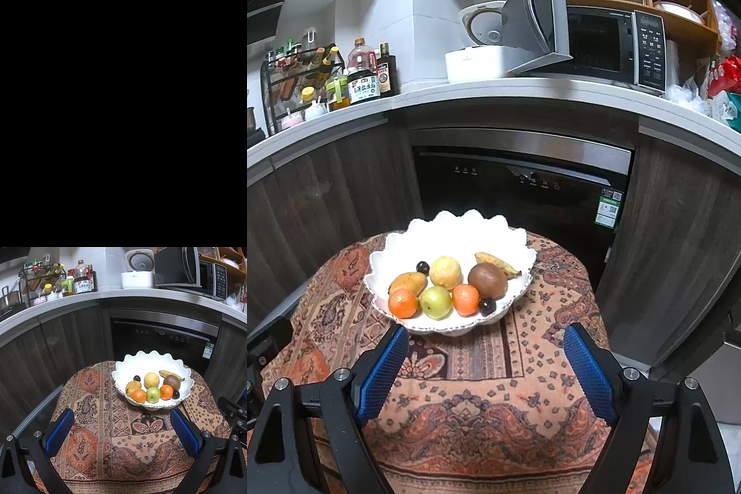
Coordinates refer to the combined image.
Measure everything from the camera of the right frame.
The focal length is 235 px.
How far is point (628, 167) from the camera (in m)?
0.356
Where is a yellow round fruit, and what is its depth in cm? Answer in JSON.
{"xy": [445, 271], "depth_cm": 37.0}
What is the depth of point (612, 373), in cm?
7.1
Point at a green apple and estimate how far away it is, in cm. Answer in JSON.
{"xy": [436, 302], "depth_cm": 33.6}
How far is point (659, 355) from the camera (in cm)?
56.3
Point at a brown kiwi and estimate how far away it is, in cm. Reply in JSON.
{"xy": [487, 280], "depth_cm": 35.5}
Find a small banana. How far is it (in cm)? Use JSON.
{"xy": [498, 263], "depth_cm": 39.5}
